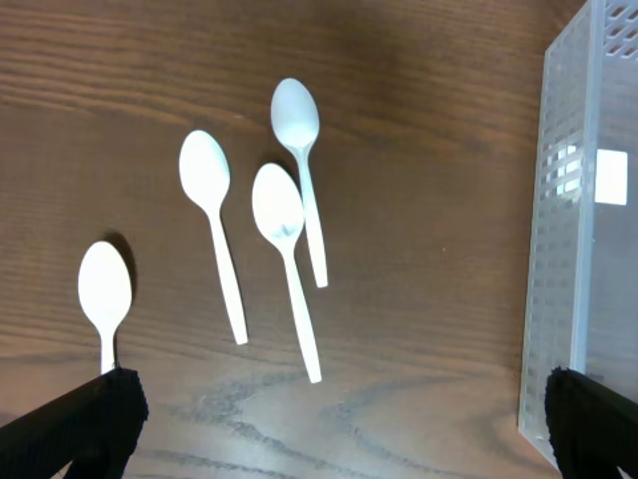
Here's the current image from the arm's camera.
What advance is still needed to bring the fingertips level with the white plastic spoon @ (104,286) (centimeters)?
20.1 cm.
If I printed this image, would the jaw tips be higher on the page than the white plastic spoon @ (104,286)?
No.
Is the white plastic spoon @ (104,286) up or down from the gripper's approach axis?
Down.
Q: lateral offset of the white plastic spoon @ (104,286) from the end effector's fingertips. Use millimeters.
175 mm to the left.
